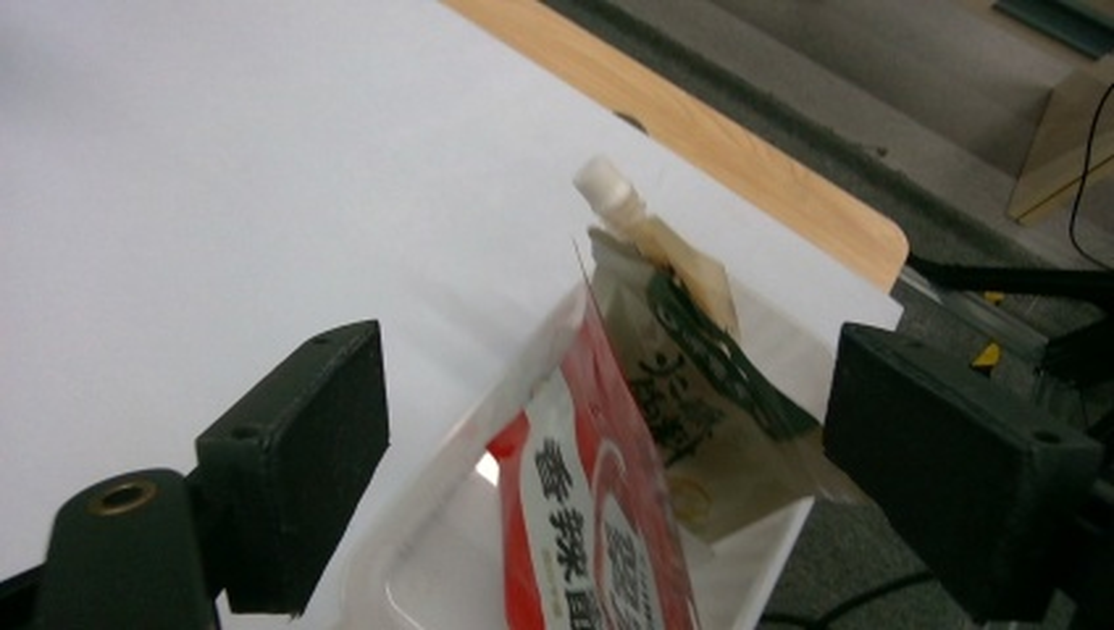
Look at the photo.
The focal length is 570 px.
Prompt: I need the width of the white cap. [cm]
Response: 1.7 cm.

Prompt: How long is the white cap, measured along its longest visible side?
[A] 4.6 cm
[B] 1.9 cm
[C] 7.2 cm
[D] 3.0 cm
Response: [D] 3.0 cm

